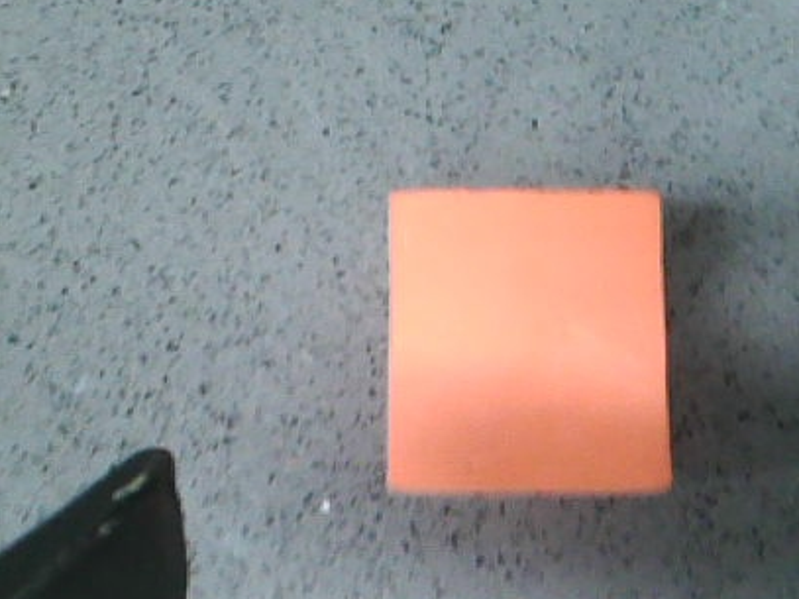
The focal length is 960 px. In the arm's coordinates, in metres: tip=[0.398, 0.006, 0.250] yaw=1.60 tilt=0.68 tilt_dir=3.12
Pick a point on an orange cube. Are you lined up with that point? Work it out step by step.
Orange cube: pixel (529, 307)
Going straight down, the gripper lands at: (495, 544)
Gap right in the image ≈ 0.007 m
Gap up in the image ≈ 0.047 m
Image right, in the arm's axes = (cos(yaw), sin(yaw)) = (cos(1.60), sin(1.60)) = (-0.029, 1.000)
Image up, in the arm's axes = (-sin(yaw), cos(yaw)) = (-1.000, -0.029)
Move = gap right × image right + gap up × image up = 0.007 × (-0.029, 1.000) + 0.047 × (-1.000, -0.029) = (-0.047, 0.006) m
Target = tip + move = (0.398, 0.006) + (-0.047, 0.006) = (0.351, 0.012) m
Distance to move = √((-0.047)² + 0.006²) = 0.047 m
Lined up (within 0.02 m)? 0.047 ≥ 0.02, so no
